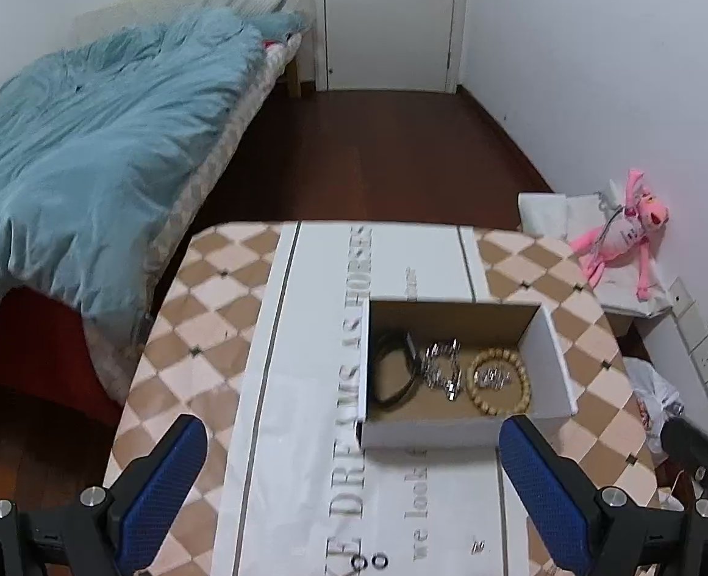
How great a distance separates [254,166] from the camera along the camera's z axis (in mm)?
1507

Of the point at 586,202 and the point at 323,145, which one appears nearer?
the point at 586,202

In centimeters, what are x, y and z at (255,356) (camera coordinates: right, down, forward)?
(-10.2, 7.0, 37.3)

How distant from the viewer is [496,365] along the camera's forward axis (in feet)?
1.192

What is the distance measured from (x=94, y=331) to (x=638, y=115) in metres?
1.279

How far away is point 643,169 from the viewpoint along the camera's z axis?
0.750 m

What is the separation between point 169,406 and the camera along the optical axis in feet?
1.083

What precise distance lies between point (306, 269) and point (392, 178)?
107.7cm

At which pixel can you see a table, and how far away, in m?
(202, 335), 0.390 m

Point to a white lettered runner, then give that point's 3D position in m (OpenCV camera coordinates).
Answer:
(299, 445), at (-0.048, 0.140, 0.310)

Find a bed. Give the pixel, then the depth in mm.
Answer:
[61, 189], 359 mm

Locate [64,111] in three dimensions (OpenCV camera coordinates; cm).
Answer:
(-92.7, -59.1, 83.7)

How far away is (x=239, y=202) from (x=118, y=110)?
27.18 inches

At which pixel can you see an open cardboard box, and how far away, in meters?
[433,436], 0.278 meters

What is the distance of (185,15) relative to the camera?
4.471 ft

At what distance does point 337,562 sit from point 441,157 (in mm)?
1612

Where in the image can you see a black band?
(394,375)

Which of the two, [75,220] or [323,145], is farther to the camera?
[323,145]

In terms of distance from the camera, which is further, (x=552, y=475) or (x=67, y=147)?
(x=67, y=147)

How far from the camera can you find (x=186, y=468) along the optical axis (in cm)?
9.0

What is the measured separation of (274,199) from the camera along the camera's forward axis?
52.35 inches

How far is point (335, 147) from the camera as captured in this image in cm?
161.9

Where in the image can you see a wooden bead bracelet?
(500, 390)
